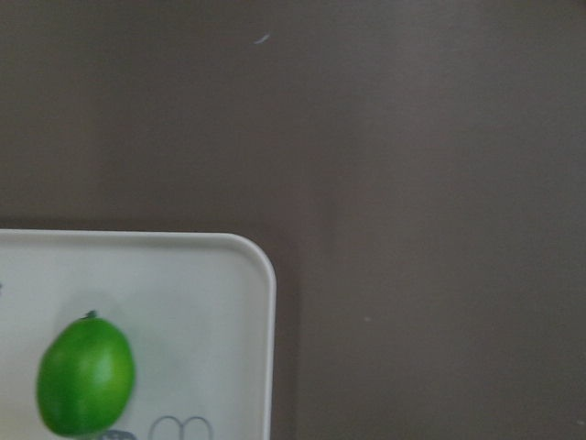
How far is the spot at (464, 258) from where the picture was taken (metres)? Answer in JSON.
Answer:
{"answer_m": 0.271}
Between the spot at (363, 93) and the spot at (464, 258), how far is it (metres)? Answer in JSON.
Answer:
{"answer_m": 0.125}
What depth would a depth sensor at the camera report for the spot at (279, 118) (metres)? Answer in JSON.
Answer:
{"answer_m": 0.279}
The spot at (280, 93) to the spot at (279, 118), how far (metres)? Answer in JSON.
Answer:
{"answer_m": 0.017}
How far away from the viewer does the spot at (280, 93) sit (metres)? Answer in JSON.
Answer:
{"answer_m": 0.280}
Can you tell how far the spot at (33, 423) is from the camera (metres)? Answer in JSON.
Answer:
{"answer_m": 0.285}
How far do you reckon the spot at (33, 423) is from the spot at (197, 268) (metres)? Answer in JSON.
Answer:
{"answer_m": 0.155}
